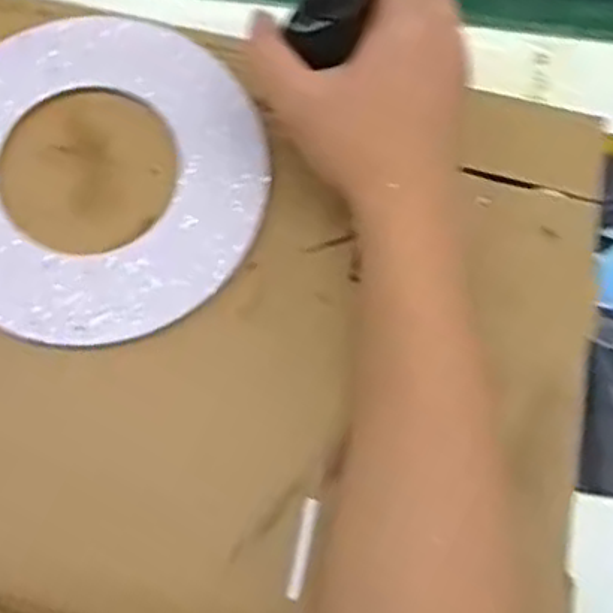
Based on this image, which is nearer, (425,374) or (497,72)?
(425,374)

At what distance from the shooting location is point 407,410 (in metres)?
0.431

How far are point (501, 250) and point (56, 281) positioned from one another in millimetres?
238

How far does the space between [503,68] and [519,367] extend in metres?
0.180

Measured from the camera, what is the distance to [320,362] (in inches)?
19.77

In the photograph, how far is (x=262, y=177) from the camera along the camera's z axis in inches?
19.92

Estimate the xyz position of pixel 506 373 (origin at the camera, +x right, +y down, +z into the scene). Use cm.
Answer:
(9.7, 3.0, 49.8)

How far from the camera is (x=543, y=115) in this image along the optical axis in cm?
53.5

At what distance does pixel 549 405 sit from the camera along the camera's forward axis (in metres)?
0.491

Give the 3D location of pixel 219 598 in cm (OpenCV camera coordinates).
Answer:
(-4.6, 14.3, 49.4)

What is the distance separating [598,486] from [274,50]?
0.261m

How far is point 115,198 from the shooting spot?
49.8 cm

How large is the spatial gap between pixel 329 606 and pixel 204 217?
0.640 feet

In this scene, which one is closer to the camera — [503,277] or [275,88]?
[275,88]

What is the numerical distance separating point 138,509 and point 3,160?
19.9 centimetres

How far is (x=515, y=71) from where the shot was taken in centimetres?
55.9

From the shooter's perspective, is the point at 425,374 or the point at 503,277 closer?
the point at 425,374

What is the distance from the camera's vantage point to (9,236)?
19.07 inches

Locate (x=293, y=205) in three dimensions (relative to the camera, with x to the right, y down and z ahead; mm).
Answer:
(-7, -55, 507)

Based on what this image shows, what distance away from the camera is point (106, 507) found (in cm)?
49.2

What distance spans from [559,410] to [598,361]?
0.037m
